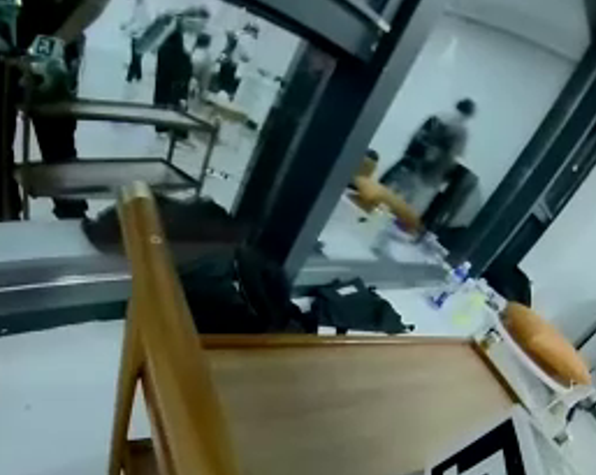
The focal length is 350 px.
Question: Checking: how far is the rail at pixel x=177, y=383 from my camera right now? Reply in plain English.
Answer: 13.8 centimeters or so.

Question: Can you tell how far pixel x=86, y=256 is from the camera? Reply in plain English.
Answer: Estimated at 75.3 centimeters.

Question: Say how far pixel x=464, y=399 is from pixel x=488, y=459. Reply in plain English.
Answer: They're about 43.6 centimeters apart.

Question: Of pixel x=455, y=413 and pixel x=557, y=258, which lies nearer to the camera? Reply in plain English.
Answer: Closer: pixel x=455, y=413

